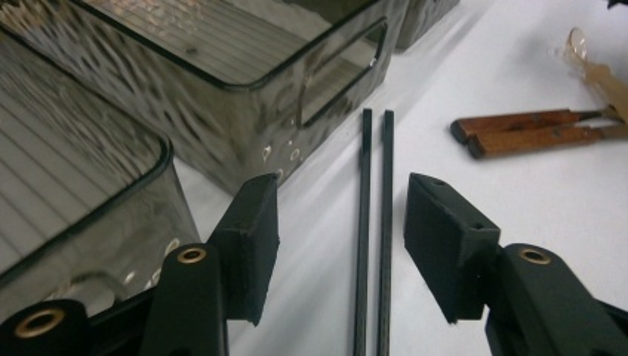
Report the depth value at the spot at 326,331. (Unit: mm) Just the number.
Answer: 137
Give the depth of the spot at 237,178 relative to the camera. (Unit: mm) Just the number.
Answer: 152
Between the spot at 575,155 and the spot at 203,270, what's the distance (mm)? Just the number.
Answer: 257
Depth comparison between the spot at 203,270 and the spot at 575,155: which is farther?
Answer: spot at 575,155
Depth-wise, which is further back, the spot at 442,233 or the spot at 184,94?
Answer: spot at 184,94
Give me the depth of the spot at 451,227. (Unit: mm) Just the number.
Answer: 74
